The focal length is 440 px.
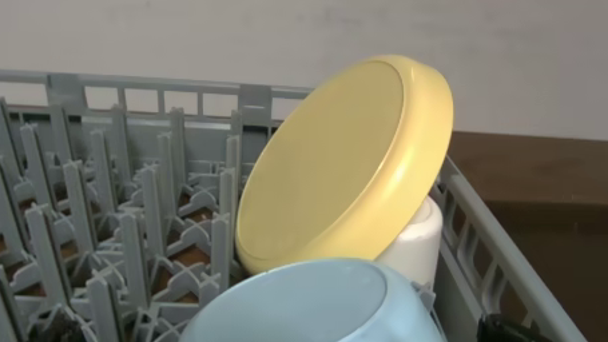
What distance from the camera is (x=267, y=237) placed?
276 millimetres

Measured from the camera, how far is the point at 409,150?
0.751 ft

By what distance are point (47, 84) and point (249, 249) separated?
294mm

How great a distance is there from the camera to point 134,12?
54.7 cm

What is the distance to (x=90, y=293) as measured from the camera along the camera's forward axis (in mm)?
201

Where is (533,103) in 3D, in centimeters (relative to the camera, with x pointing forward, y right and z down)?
(64.7, 33.0, -9.7)

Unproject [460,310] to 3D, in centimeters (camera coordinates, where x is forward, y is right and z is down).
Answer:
(27.1, 9.6, 8.6)

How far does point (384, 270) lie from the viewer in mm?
178

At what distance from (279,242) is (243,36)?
0.39 meters

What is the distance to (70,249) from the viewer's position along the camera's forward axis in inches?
13.30

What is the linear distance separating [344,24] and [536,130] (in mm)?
335

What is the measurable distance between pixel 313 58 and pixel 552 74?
33.4cm

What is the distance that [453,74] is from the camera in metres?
0.62

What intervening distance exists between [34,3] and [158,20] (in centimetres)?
15.6

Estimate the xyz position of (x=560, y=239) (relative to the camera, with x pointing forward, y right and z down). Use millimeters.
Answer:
(433, 249, 67)

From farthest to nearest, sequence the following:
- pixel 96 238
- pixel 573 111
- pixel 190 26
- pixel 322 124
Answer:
pixel 573 111
pixel 190 26
pixel 96 238
pixel 322 124

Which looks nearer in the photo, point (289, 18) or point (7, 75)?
point (7, 75)

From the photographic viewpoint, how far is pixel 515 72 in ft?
2.04

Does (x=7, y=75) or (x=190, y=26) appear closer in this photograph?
(x=7, y=75)

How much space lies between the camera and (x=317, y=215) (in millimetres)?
248

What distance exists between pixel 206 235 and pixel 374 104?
0.18 meters

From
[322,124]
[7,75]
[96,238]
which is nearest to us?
[322,124]
